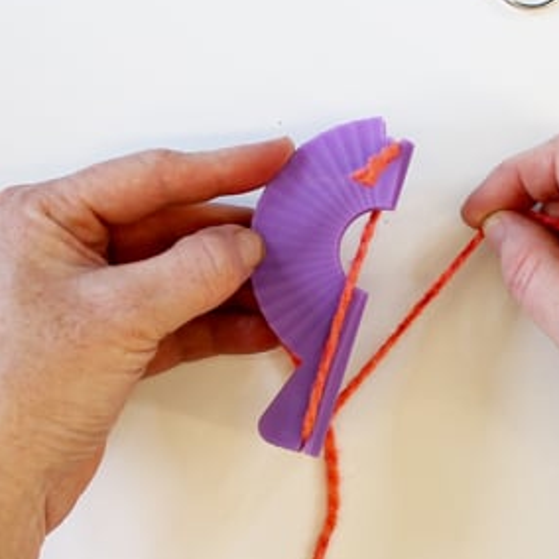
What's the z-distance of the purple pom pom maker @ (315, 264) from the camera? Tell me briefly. Roughly 44.8 centimetres from the viewpoint.
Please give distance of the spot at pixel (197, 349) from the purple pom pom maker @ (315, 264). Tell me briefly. Close to 5.4 centimetres.
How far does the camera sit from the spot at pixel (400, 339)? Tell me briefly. Maybe 48.0 centimetres.
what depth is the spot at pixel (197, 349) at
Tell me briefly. I'd say 47.2 centimetres.
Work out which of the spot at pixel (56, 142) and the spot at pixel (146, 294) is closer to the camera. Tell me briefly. Should be the spot at pixel (146, 294).
